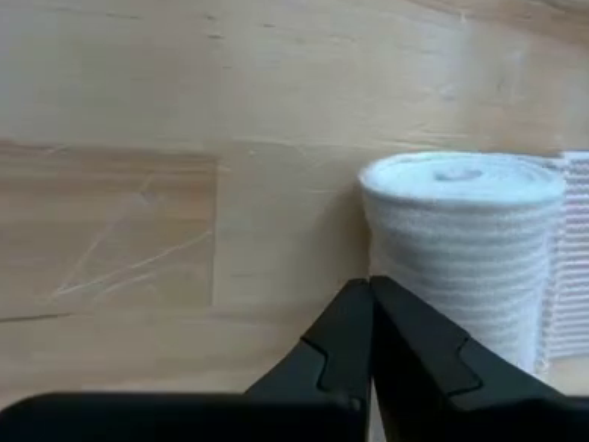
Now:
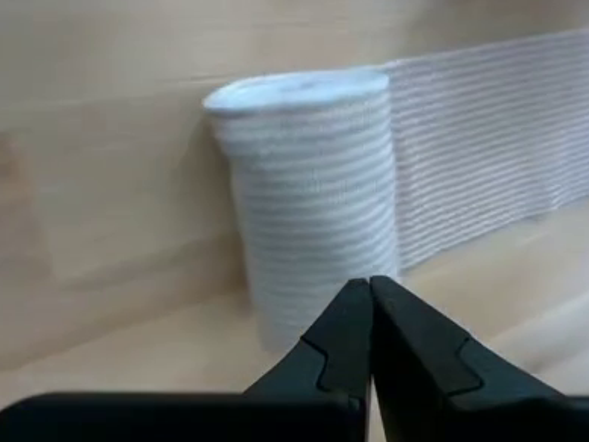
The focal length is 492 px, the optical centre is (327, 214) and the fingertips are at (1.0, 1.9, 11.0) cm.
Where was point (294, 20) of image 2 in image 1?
[497, 101]
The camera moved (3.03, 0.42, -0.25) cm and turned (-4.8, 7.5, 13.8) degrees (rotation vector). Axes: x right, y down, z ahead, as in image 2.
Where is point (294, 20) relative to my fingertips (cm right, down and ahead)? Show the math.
Match in image 1: (497, 101)
Lens distortion: small
Corrected for the turn = (497, 101) rotated by (4.8, -7.5, -13.8) degrees = (396, 32)
Parallax in x = 396 - 294 = 102 px
Pixels from centre = 396 - 327 = 69 px
Depth = (focal length * move right - pixels from centre * move ahead) / parallax = (492 * 3.03 - 69 * (-0.25)) / 102 = (1490.76 - (-17.25)) / 102 = 1508.01 / 102 = 14.8 cm
Right of the camera = (x - centre x) * depth / focal length = (294 - 327) * 14.8 / 492 = -1.0 cm
Down from the camera = (y - centre y) * depth / focal length = (20 - 214) * 14.8 / 492 = -5.8 cm
Offset = (right, down, depth) - fingertips = (-1.0, -5.8, 14.8) - (1.0, 1.9, 11.0) = (-2.0, -7.7, 3.8) cm
Would closing now pinch that exact spot? no
